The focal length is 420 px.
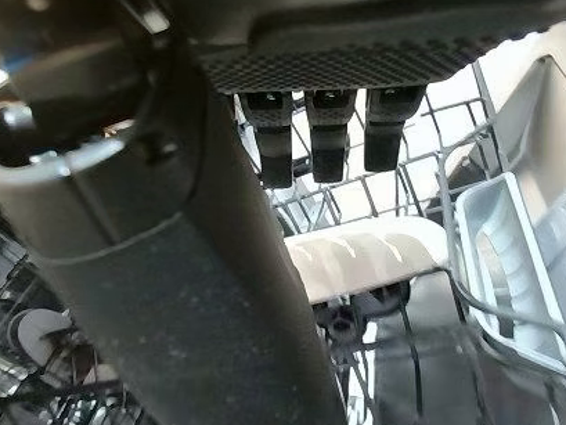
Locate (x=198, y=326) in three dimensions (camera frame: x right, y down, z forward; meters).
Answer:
(-0.013, 0.017, 0.061)

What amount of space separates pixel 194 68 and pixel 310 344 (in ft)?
0.162

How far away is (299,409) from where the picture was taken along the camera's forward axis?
7.4cm

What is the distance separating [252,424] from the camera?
0.073 m

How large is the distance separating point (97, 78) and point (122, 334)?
35mm

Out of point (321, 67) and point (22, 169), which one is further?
point (321, 67)

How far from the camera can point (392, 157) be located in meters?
0.165

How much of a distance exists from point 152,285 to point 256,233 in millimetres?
16

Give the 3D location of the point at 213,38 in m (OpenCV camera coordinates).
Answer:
(-0.008, -0.021, 0.055)

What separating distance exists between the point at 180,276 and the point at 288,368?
0.028 metres

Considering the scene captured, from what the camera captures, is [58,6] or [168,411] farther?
[168,411]

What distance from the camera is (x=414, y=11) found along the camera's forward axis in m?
0.053

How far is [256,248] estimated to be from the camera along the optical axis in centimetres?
6.1

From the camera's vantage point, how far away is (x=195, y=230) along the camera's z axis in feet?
0.175

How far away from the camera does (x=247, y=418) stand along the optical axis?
0.236 ft

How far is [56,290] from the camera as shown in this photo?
62 millimetres
